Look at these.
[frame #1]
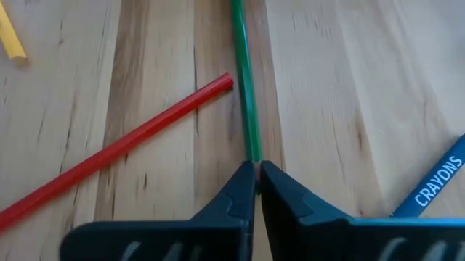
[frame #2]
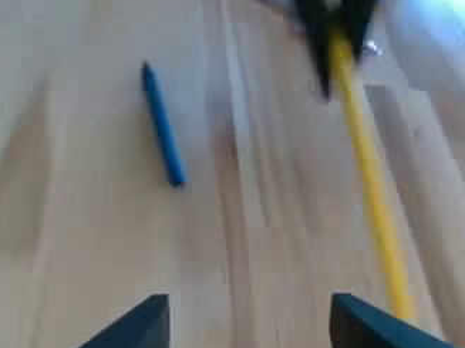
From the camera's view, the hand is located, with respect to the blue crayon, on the right.
